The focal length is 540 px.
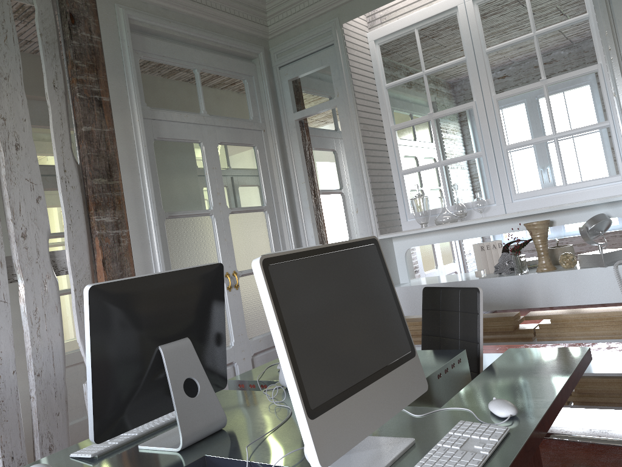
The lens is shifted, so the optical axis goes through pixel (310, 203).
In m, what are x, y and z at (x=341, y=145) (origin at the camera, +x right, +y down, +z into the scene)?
(0.26, -0.50, 4.68)

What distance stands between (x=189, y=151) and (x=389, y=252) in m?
1.47

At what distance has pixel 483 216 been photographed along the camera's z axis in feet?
11.4

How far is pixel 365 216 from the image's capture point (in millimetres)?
3581

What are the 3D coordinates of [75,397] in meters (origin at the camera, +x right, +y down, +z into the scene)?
(-1.75, 1.44, 4.00)

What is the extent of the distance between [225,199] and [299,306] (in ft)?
7.90

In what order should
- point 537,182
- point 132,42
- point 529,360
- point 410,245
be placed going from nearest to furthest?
1. point 529,360
2. point 132,42
3. point 537,182
4. point 410,245

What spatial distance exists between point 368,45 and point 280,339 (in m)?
3.23

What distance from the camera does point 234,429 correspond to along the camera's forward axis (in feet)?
5.12

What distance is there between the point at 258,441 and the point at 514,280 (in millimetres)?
2086

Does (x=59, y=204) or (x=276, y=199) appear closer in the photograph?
(x=276, y=199)

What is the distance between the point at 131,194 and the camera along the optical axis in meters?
2.85

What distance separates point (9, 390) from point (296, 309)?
5.82 ft

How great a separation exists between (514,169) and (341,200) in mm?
1576

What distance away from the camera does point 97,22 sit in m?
2.87

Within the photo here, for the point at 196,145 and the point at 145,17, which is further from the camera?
the point at 196,145

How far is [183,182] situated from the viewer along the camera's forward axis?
10.6 feet

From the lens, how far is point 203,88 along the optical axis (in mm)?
3498

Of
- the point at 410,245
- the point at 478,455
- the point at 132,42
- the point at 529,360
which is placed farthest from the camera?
the point at 410,245

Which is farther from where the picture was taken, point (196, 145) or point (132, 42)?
point (196, 145)

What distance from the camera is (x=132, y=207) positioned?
112 inches

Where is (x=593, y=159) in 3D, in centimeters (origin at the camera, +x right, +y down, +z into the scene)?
(163, -26, 311)

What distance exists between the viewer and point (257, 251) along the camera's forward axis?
11.9 ft
